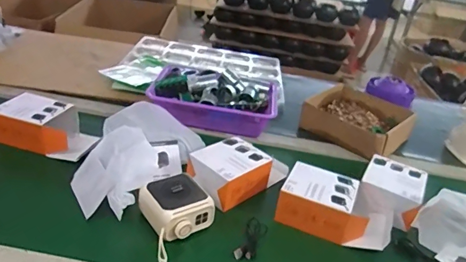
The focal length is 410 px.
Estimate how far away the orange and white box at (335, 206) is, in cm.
66.5
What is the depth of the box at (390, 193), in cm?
72.0
